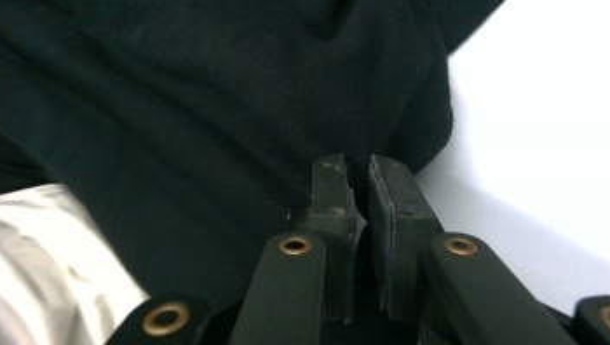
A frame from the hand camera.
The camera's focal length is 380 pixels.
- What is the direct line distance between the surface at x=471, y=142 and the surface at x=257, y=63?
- 10.5 centimetres or so.
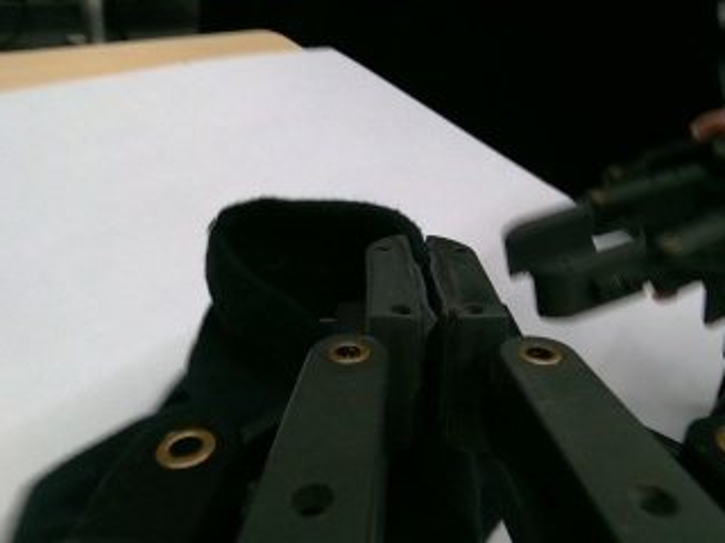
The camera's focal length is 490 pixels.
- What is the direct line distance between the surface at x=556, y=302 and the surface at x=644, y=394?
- 18.6 centimetres or so.
